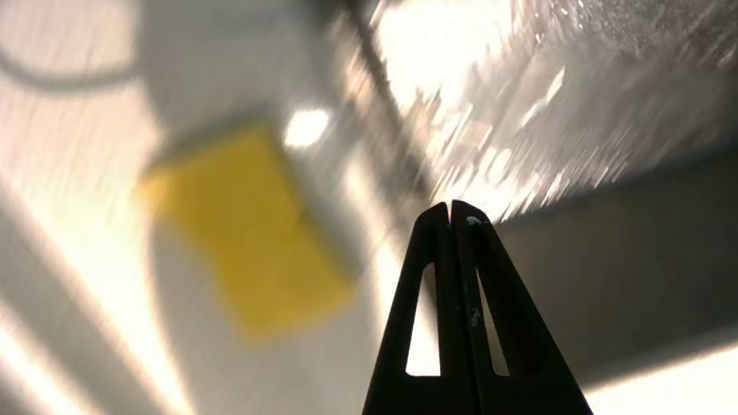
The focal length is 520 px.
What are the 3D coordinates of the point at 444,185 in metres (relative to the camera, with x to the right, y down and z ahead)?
(0.072, -0.020, 0.478)

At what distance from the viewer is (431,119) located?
46.5cm

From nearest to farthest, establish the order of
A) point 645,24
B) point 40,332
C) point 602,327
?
point 40,332, point 602,327, point 645,24

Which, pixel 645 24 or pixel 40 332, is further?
pixel 645 24

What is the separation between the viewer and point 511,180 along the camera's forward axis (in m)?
0.47

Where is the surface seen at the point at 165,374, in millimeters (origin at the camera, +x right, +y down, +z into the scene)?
(-110, 91, 281)

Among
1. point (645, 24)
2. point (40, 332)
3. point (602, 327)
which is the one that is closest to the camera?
point (40, 332)

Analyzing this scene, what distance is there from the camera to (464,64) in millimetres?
451

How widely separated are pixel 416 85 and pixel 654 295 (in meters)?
0.26

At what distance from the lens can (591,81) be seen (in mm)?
446

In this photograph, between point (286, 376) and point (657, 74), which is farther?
point (657, 74)

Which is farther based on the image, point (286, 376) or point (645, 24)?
point (645, 24)

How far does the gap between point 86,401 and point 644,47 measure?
479 mm

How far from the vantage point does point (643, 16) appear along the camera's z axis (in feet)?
1.43

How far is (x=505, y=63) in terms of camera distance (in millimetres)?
450

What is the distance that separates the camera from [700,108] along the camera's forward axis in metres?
0.44

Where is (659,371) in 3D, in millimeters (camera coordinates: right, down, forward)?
(174, 98, 287)

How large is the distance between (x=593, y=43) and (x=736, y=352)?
0.28 meters

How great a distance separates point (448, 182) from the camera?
0.48 metres

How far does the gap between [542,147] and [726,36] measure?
0.592 feet

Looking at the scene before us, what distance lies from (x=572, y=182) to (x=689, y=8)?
0.17 m

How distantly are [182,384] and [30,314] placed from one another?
8.8 centimetres

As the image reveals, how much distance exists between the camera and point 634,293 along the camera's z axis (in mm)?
341
